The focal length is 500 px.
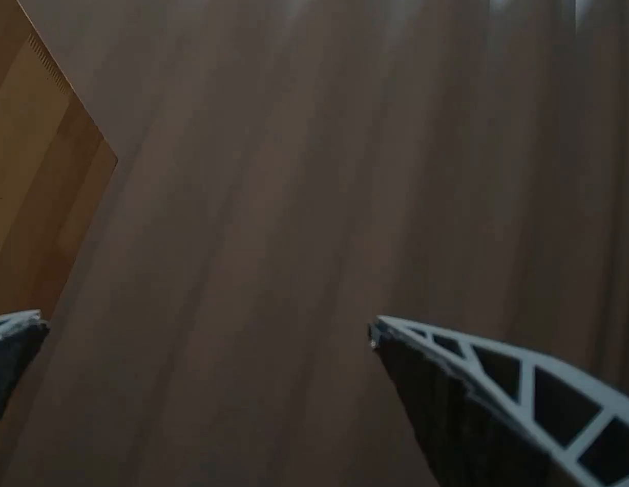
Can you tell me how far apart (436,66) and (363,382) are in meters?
0.668

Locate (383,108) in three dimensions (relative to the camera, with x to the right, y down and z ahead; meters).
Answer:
(0.153, -0.281, 1.062)

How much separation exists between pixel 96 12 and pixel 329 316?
2.899ft

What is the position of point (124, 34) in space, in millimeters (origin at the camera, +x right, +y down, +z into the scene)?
(-432, -486, 1061)

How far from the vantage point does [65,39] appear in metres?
1.036

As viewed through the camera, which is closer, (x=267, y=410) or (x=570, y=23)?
(x=267, y=410)

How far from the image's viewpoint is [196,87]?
1031mm

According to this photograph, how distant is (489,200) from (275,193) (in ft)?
1.365

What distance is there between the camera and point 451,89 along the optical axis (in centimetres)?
107.4

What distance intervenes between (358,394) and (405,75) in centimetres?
65.7

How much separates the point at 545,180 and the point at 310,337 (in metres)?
0.568

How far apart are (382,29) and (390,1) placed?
3.41 inches

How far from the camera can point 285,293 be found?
92.7 cm

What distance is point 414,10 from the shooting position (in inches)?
44.62

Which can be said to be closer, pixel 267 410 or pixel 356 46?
pixel 267 410

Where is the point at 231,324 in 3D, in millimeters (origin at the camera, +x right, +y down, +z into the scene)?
(-144, 150, 902)

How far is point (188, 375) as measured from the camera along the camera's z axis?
2.856 feet

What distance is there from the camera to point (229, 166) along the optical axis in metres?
0.999

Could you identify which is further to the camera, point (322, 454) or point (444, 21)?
point (444, 21)

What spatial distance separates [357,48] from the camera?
3.588 feet

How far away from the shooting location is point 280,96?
3.442ft
